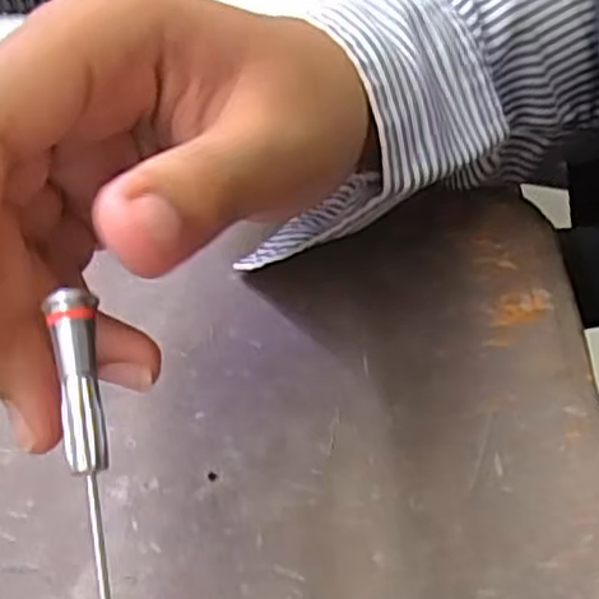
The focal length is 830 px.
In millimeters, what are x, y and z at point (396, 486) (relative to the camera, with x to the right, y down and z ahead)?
(26, 51, 227)

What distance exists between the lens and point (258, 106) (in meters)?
0.164

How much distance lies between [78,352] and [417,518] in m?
0.120

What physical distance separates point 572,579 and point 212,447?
100mm

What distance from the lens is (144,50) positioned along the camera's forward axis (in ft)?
0.522

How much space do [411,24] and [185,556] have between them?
0.151m

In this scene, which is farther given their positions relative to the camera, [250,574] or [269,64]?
[250,574]

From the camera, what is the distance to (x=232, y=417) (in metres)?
0.236

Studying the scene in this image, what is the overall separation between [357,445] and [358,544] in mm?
30

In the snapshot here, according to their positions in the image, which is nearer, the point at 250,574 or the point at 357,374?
the point at 250,574

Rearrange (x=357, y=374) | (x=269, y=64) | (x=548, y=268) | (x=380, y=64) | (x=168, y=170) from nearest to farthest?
(x=168, y=170) < (x=269, y=64) < (x=380, y=64) < (x=357, y=374) < (x=548, y=268)

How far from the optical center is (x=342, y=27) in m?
0.205

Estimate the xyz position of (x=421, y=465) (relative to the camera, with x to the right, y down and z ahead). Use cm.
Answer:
(3.4, 4.6, 23.1)

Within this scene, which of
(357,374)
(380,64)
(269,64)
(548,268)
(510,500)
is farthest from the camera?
(548,268)

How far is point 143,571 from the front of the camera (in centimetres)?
20.5

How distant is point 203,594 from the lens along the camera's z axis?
20.3 cm

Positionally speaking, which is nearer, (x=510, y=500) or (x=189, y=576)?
(x=189, y=576)

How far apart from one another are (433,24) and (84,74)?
114mm

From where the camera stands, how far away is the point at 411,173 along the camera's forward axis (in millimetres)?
212

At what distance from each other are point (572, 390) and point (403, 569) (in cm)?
8.0

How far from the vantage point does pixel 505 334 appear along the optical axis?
0.867ft

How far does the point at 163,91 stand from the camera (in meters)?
0.166

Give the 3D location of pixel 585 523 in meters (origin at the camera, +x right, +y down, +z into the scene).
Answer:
(0.076, 0.060, 0.224)
